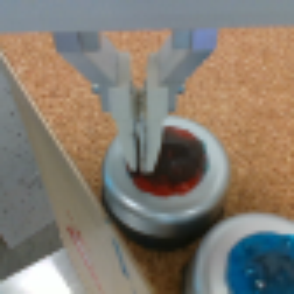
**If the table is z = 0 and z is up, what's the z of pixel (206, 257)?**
1.5 inches

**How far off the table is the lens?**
7.5 inches

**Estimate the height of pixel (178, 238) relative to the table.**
0.6 inches

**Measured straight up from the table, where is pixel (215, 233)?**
1.4 inches

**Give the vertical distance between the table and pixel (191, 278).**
1.2 inches

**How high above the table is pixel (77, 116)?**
0.0 inches

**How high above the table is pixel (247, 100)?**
0.0 inches

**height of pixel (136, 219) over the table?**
1.0 inches

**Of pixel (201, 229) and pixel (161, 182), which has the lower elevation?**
pixel (201, 229)

